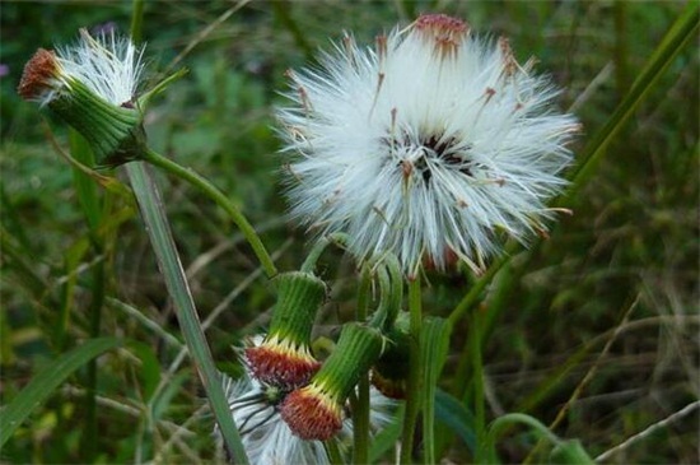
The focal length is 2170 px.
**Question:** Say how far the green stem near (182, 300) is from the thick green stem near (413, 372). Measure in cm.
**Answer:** about 2.6 centimetres

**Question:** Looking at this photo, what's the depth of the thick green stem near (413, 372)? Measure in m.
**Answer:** about 0.231 metres

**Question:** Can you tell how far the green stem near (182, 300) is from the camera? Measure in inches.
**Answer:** about 9.0 inches

